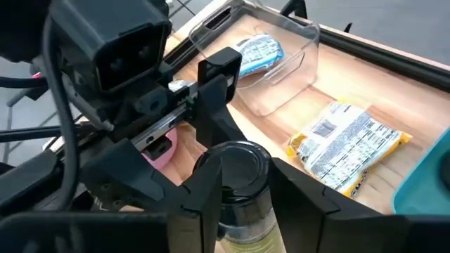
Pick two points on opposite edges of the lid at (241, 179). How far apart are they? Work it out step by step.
Real span ≈ 4.5 cm
Edges: (225, 142), (258, 219)
Apparent span = √((258 - 225)² + (219 - 142)²) = 84 px
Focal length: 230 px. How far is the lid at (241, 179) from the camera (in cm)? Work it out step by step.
Depth = focal length · real span / apparent span = 230 · 4.5 / 84 = 12.3 cm
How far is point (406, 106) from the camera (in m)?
0.346
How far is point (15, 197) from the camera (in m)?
0.099
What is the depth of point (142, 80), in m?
0.146
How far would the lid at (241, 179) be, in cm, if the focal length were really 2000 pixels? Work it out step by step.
Depth = focal length · real span / apparent span = 2000 · 4.5 / 84 = 107.1 cm
